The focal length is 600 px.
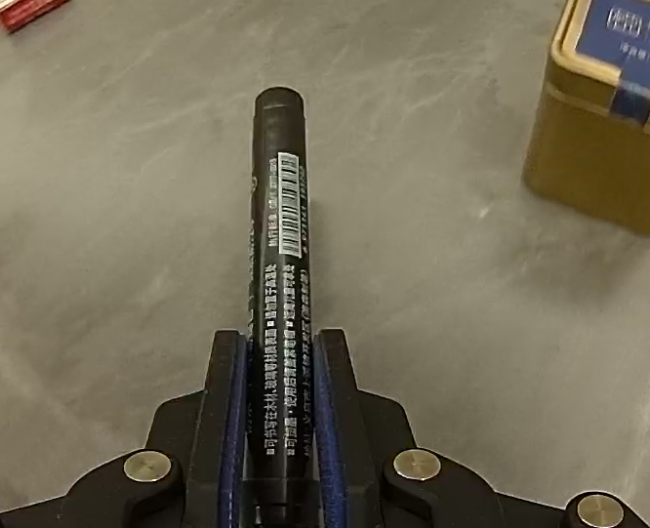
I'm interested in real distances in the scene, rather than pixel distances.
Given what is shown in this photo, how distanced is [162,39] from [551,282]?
17.3cm

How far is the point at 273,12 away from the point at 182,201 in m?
0.095

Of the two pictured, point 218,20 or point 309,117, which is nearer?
point 309,117

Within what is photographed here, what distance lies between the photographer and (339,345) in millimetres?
118

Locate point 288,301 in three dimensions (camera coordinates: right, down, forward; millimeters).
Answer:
(-8, 8, 126)

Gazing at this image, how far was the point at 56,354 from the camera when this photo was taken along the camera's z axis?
0.526 ft

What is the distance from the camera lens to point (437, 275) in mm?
162

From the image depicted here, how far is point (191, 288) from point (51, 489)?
0.228ft

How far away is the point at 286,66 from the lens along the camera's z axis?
208 mm

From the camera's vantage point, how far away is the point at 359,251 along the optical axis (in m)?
0.168

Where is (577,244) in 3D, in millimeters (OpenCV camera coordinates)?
(72, -4, 162)

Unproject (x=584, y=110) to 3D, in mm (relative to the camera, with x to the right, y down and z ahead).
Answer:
(65, -36, 135)

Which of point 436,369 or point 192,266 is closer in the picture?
point 436,369

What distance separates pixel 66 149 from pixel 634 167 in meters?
0.184

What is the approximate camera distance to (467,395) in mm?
145

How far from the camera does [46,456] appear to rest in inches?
5.72

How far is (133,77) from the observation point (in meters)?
0.215

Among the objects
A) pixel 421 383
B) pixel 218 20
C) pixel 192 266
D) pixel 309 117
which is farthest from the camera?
pixel 218 20

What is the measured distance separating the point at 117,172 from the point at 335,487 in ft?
0.475

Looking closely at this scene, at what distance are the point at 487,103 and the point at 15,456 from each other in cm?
18.1

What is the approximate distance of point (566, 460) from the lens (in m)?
0.134

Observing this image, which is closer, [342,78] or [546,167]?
[546,167]

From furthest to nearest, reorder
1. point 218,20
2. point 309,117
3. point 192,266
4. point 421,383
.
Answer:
1. point 218,20
2. point 309,117
3. point 192,266
4. point 421,383
